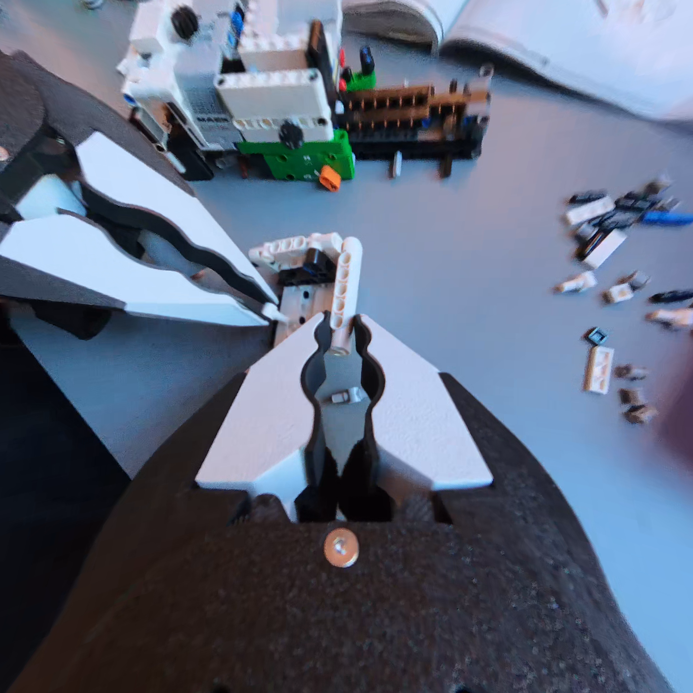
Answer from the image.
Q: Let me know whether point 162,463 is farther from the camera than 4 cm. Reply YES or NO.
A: YES
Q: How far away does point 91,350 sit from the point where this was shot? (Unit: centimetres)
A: I'd say 19.9 cm.
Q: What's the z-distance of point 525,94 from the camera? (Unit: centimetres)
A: The camera is 19.3 cm from point 525,94.
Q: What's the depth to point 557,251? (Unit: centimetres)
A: Roughly 17.0 cm from the viewpoint.
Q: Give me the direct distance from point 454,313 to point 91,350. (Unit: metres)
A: Roughly 0.241 m in a straight line.
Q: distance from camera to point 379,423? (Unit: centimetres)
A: Its depth is about 7.7 cm.
